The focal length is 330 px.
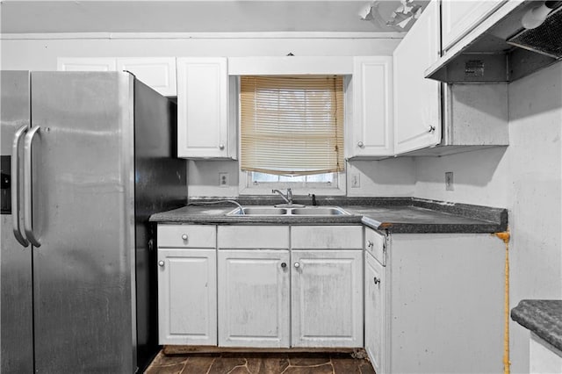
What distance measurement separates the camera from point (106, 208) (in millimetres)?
1749

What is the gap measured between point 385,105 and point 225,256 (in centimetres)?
152

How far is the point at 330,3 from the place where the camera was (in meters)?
2.37

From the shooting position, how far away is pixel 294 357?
205 cm

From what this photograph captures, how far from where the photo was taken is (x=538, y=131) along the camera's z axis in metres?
1.36

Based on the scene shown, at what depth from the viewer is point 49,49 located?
9.42ft

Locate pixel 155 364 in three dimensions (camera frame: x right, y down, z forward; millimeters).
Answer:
(-760, 1080, 2002)

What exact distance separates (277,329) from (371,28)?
2.40 metres

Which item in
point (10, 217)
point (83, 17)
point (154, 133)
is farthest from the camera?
point (83, 17)

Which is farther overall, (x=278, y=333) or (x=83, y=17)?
(x=83, y=17)

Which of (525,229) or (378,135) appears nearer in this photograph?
(525,229)

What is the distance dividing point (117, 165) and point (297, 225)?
106cm

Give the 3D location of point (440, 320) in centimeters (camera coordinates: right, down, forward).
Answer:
(75, 63, 155)

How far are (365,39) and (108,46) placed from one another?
2.20 m

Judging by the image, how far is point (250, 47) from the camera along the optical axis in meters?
2.79

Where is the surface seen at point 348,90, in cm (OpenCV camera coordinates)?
(53, -77, 262)

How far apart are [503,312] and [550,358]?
114 centimetres

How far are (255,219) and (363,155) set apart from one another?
0.97 m

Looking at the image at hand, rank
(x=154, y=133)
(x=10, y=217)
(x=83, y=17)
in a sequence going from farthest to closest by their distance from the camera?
(x=83, y=17)
(x=154, y=133)
(x=10, y=217)

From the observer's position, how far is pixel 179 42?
2816mm

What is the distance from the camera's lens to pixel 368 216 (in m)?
1.88

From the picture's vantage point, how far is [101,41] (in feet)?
9.32

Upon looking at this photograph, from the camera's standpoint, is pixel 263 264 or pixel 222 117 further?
pixel 222 117
